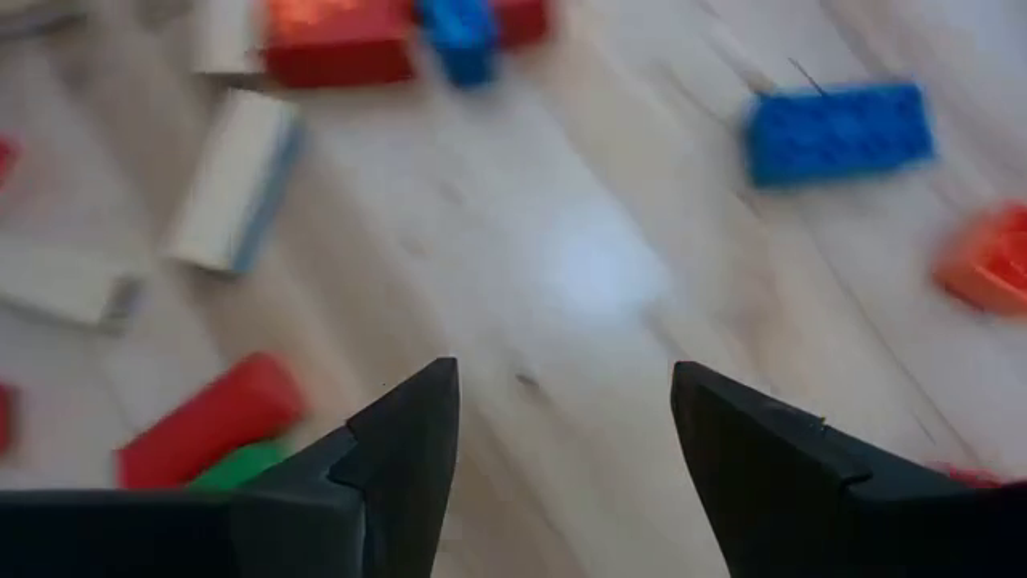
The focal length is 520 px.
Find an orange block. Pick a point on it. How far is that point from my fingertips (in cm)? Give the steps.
Where the fingertips would meet: at (575, 380), depth ≈ 10.9 cm
Orange block: at (982, 264), depth ≈ 19.2 cm
Forward = object depth - fingertip depth = 19.2 - 10.9 = 8.3 cm
Right of the fingertips ≈ 16.0 cm
Down from the fingertips ≈ -2.9 cm
Distance = sqrt(forward^2 + right^2 + down^2) = sqrt(8.3^2 + 16.0^2 + (-2.9)^2) = 18.3 cm
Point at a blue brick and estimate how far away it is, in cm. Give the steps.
Pixel: (846, 134)
Edge pixels: (833, 91), (844, 177)
Size in the image = sqrt((844 - 833)^2 + (177 - 91)^2) = 87 px
Real size ≈ 3.3 cm
Depth = focal length * real size / size in the image = 520 * 3.3 / 87 = 19.7 cm
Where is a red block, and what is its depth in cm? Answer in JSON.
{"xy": [247, 407], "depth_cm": 18.8}
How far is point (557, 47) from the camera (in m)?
0.23
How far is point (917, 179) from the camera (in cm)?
21.5
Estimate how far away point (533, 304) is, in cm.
21.5
